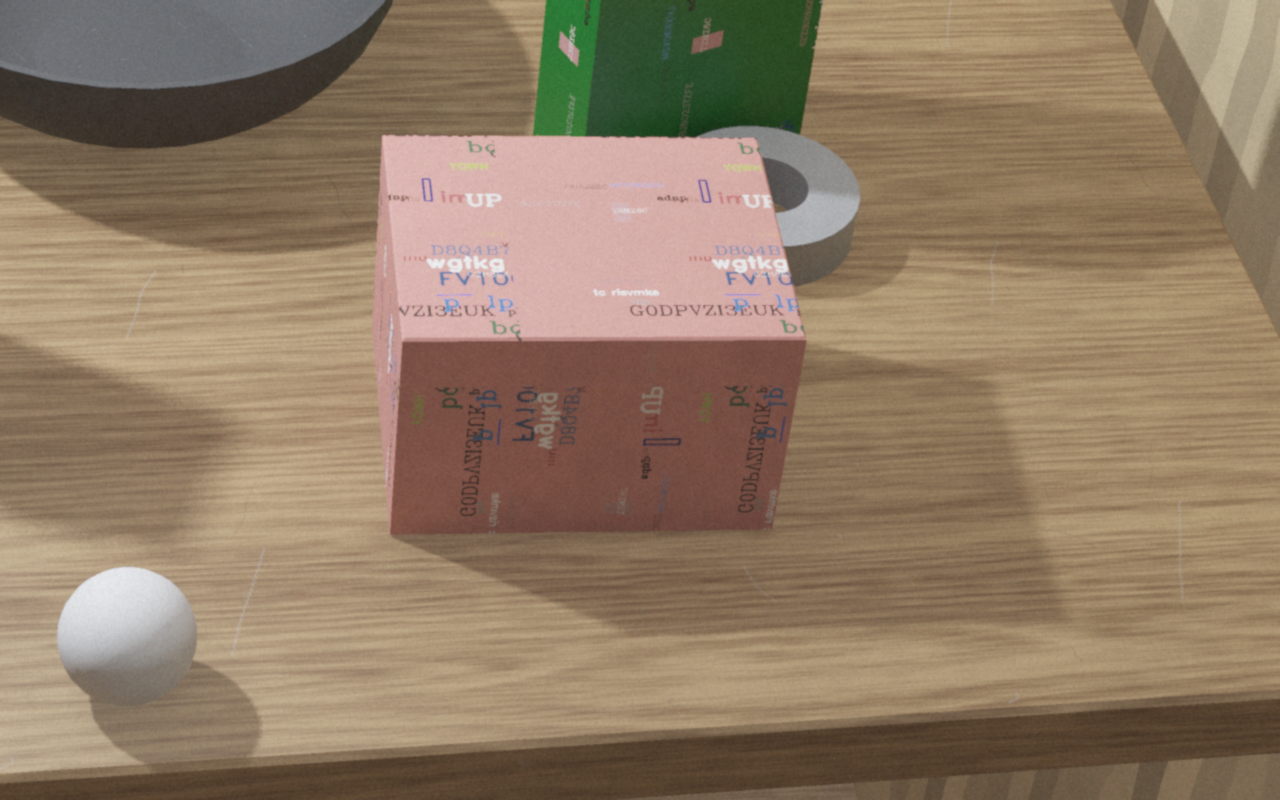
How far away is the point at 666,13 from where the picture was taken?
3.362ft

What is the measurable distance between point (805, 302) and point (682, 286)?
13.6 centimetres

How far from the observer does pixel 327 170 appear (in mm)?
1060

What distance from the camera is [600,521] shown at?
933 millimetres

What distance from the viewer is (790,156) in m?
1.062

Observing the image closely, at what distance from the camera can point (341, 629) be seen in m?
0.895

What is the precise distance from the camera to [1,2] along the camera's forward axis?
1100 mm

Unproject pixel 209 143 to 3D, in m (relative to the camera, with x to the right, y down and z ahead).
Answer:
(-0.154, -0.092, 1.064)

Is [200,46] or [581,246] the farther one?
[200,46]

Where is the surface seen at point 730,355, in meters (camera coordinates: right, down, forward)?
(0.027, -0.013, 0.892)

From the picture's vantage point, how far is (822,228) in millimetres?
1033

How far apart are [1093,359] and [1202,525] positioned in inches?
3.29

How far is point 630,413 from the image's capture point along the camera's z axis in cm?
90.3

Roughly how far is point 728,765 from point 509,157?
0.205 metres

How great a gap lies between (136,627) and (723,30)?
13.06 inches
